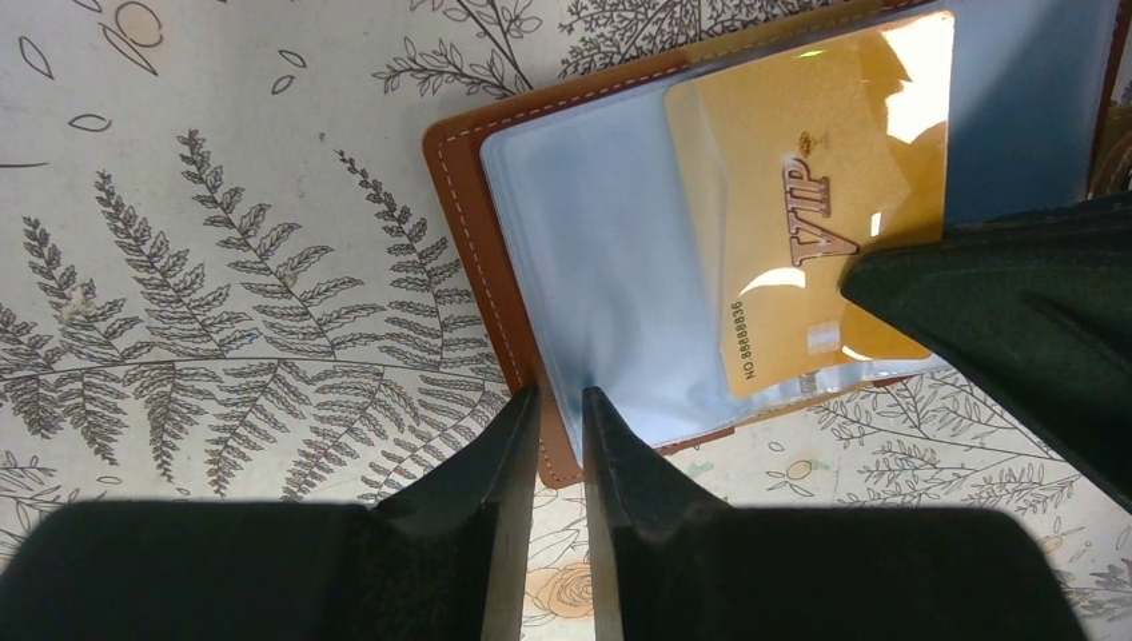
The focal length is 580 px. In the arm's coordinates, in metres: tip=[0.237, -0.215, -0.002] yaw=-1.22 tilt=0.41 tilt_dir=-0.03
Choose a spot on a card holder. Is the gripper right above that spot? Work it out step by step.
Card holder: at (461, 227)
Where the gripper would land: (561, 398)
Offset right in the picture ≈ -0.021 m
Offset up in the picture ≈ 0.046 m
Picture right, in the arm's axes = (cos(yaw), sin(yaw)) = (cos(-1.22), sin(-1.22)) = (0.344, -0.939)
Picture up, in the arm's axes = (-sin(yaw), cos(yaw)) = (0.939, 0.344)
Move = offset right × picture right + offset up × picture up = -0.021 × (0.344, -0.939) + 0.046 × (0.939, 0.344) = (0.036, 0.036) m
New position = tip + move = (0.237, -0.215) + (0.036, 0.036) = (0.273, -0.179) m
Length of the move = √(0.036² + 0.036²) = 0.051 m
Lined up (within 0.02 m)? 0.051 ≥ 0.02, so no
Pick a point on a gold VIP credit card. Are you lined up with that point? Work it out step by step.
Gold VIP credit card: at (801, 227)
Where the gripper would land: (561, 398)
Offset right in the picture ≈ 0.056 m
Offset up in the picture ≈ 0.045 m
Picture right, in the arm's axes = (cos(yaw), sin(yaw)) = (cos(-1.22), sin(-1.22)) = (0.344, -0.939)
Picture up, in the arm's axes = (-sin(yaw), cos(yaw)) = (0.939, 0.344)
Move = offset right × picture right + offset up × picture up = 0.056 × (0.344, -0.939) + 0.045 × (0.939, 0.344) = (0.062, -0.037) m
New position = tip + move = (0.237, -0.215) + (0.062, -0.037) = (0.299, -0.252) m
Length of the move = √(0.062² + (-0.037)²) = 0.072 m
Lined up (within 0.02 m)? 0.072 ≥ 0.02, so no
